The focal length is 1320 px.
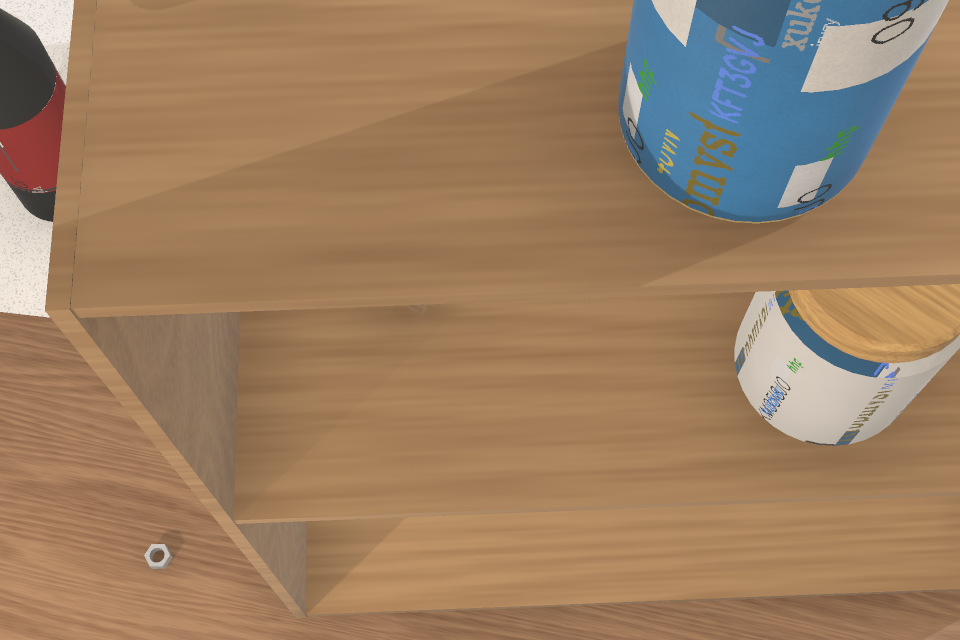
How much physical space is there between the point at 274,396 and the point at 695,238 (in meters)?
0.27

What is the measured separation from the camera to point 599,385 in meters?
0.56

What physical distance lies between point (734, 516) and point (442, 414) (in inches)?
10.77

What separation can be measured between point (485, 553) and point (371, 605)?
7.0cm

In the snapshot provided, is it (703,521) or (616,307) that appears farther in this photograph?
(703,521)

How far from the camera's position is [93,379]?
801 mm

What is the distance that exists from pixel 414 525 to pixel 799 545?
220mm

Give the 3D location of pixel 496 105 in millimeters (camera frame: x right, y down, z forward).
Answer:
(4, -57, 351)

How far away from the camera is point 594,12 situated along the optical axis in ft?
1.19

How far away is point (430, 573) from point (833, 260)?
460mm

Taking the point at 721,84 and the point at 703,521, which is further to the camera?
the point at 703,521

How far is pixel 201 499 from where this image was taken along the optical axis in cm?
50.1

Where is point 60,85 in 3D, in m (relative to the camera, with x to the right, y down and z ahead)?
(-0.240, -0.134, 0.755)

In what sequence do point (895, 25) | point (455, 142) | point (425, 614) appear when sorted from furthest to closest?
point (425, 614) → point (455, 142) → point (895, 25)

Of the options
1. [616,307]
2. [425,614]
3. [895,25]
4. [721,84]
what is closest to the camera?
[895,25]

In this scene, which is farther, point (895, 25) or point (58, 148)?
point (58, 148)

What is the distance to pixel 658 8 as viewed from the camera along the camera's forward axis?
282 millimetres

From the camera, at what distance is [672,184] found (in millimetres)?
329

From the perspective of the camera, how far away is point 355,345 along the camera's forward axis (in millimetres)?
563

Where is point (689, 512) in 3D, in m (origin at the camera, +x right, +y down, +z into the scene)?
(0.121, 0.111, 0.760)

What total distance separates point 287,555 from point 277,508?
0.15 meters

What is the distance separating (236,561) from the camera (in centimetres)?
75.8

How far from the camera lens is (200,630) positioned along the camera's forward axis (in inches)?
29.28
